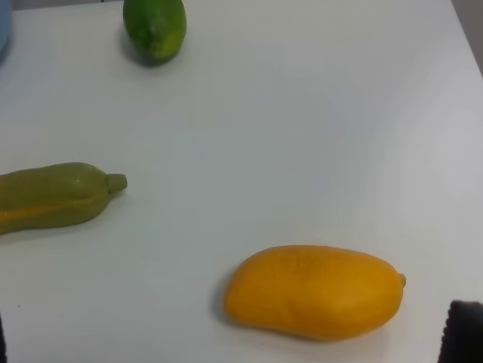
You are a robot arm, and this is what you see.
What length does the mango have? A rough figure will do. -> 11 cm.
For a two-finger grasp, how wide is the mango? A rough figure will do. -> 6 cm.
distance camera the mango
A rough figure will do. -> 34 cm.
